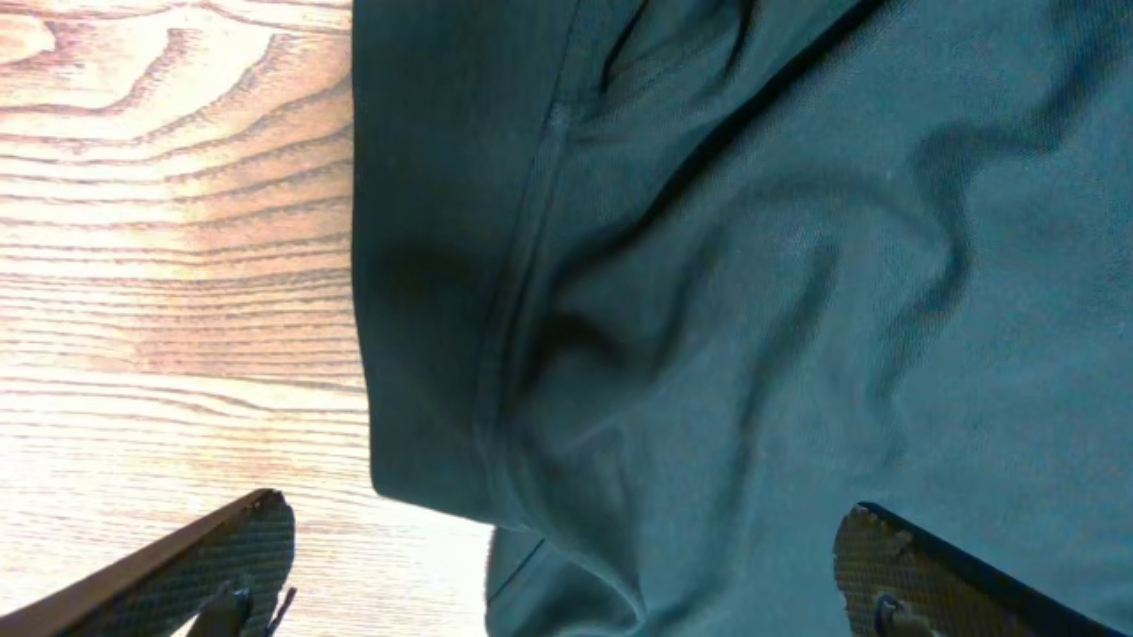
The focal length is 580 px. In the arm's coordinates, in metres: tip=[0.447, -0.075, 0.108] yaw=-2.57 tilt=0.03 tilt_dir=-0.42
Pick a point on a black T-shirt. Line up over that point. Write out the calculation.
Black T-shirt: at (746, 218)
Spot straight below the gripper: (574, 280)
Error right in the image ≈ 0.056 m
Error up in the image ≈ 0.023 m
Image right, in the arm's axes = (cos(yaw), sin(yaw)) = (cos(-2.57), sin(-2.57)) = (-0.841, -0.541)
Image up, in the arm's axes = (-sin(yaw), cos(yaw)) = (0.541, -0.841)
Move = error right * image right + error up * image up = 0.056 * (-0.841, -0.541) + 0.023 * (0.541, -0.841) = (-0.035, -0.050) m
Goal = tip + move = (0.447, -0.075) + (-0.035, -0.050) = (0.412, -0.125) m
Distance to move = sqrt((-0.035)^2 + (-0.050)^2) = 0.061 m
Already lined up (within 0.02 m)? 0.061 >= 0.02, so no
